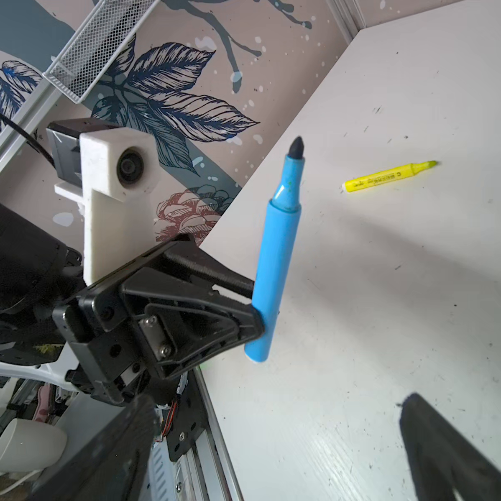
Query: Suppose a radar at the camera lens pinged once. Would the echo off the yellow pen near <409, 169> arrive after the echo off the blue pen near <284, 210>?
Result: yes
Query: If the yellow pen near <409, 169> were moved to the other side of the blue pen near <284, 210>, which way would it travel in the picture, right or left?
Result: left
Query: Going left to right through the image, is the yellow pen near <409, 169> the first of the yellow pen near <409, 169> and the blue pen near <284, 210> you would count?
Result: no
